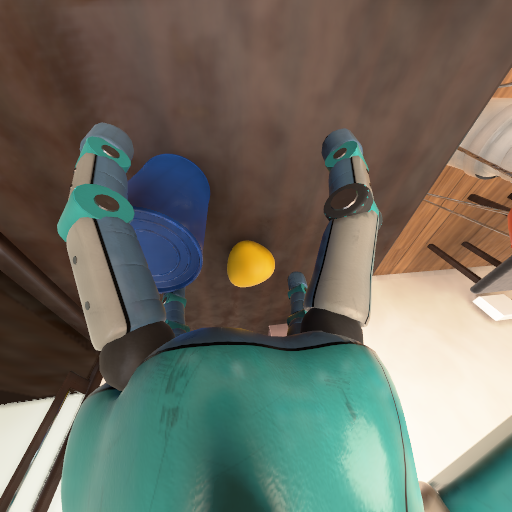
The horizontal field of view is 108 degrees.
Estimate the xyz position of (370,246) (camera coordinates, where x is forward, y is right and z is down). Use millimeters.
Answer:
(53, 33, -3)

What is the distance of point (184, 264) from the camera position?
0.405ft

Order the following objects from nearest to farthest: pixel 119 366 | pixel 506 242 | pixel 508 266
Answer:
1. pixel 119 366
2. pixel 508 266
3. pixel 506 242

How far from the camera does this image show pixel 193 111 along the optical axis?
15.3 centimetres

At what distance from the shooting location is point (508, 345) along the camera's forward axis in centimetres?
119.2

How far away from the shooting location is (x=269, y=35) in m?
0.132

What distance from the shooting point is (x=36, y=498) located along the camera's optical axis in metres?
0.233

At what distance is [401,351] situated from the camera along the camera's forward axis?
1.139 metres

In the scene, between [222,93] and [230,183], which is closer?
[222,93]

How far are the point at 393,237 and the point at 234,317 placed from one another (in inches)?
12.32

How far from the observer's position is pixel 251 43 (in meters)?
0.133

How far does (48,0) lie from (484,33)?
1.020 ft

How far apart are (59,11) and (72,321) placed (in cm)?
35.9

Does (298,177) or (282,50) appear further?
(298,177)

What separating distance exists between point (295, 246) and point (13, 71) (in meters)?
0.290

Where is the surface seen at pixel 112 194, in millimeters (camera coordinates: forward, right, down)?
(57, -44, -19)

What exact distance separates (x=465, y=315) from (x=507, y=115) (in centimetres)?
156.0

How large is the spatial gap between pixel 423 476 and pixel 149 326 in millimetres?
1356

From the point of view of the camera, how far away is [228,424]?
0.99 inches

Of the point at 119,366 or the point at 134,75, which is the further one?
the point at 134,75

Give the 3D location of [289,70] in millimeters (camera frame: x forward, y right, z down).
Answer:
(145, 27, -147)

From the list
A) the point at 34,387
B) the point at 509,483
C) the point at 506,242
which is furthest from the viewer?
the point at 506,242

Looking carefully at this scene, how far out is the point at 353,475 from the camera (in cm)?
2.8
